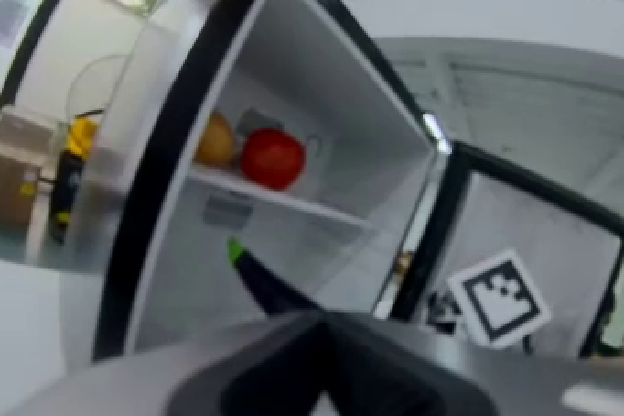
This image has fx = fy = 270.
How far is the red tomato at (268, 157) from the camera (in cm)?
31.8
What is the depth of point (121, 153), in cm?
17.9
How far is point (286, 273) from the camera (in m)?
0.54
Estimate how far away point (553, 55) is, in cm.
133.2
